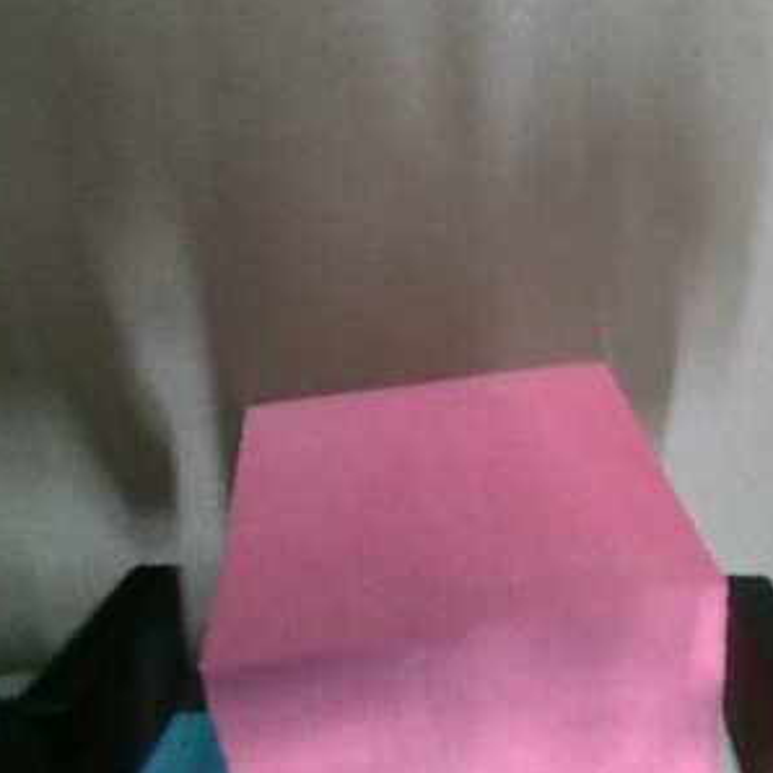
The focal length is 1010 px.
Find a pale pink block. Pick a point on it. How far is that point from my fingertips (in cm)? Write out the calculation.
Where the fingertips would meet: at (453, 635), depth: about 16.4 cm
Pale pink block: at (470, 621), depth: about 11.2 cm
Ahead = object depth - fingertip depth = 11.2 - 16.4 = -5.2 cm
Right of the fingertips: about 0.5 cm
Down from the fingertips: about -2.2 cm
Straight-line distance = sqrt(ahead^2 + right^2 + down^2) = sqrt((-5.2)^2 + 0.5^2 + (-2.2)^2) = 5.7 cm
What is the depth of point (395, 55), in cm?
14.5
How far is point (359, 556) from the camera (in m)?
0.123
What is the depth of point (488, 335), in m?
0.163
